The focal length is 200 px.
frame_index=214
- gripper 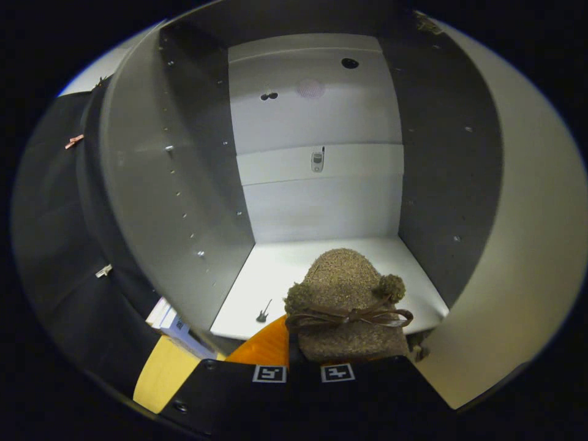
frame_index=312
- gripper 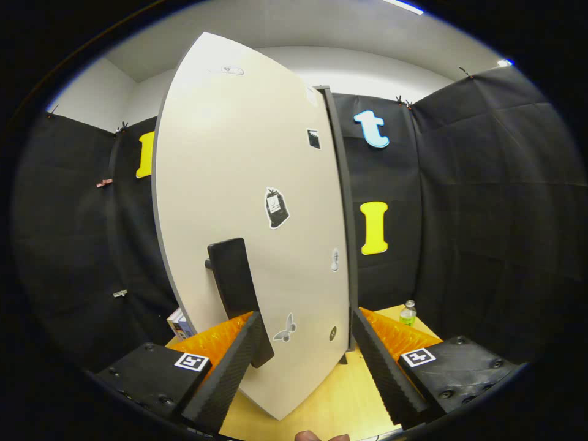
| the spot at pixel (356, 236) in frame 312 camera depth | 914 mm |
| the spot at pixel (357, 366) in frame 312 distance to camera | 450 mm |
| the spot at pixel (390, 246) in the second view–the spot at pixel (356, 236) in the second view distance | 209 mm |
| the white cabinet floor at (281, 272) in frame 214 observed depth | 353 mm |
